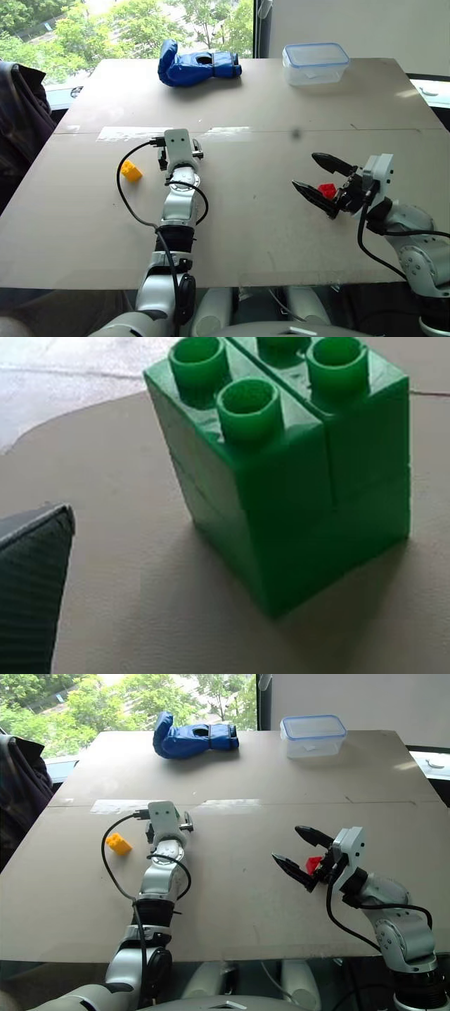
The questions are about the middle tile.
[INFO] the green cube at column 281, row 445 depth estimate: 4 in
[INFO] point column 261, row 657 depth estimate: 5 in
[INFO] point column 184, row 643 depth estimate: 5 in
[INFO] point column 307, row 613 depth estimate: 5 in
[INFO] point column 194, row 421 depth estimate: 4 in
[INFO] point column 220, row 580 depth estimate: 6 in
